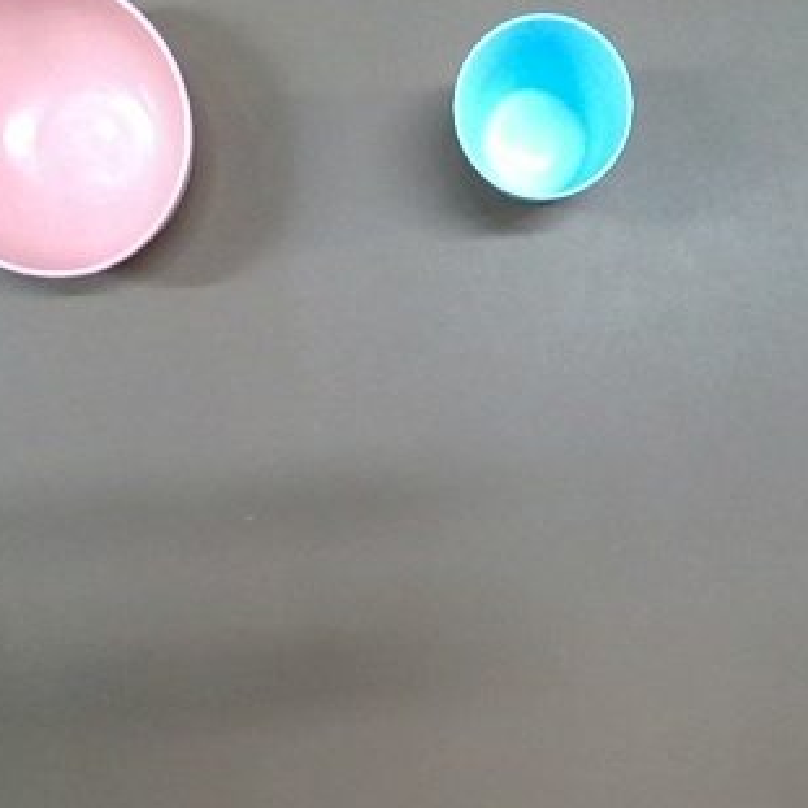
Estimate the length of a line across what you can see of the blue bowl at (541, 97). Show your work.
Physical size ≈ 8.6 cm
Edges: (478, 172), (609, 41)
Size in the image = √((609 − 478)² + (172 − 41)²) = 185 px
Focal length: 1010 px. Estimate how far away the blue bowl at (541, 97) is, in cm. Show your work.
Distance = focal length × physical size ÷ size in the image = 1010 × 8.6 ÷ 185 = 47.0 cm
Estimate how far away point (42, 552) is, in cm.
54.1
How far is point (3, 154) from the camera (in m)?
0.49
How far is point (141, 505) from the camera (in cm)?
53.7
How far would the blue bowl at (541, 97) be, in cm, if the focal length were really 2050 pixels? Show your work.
Distance = focal length × physical size ÷ size in the image = 2050 × 8.6 ÷ 185 = 95.3 cm
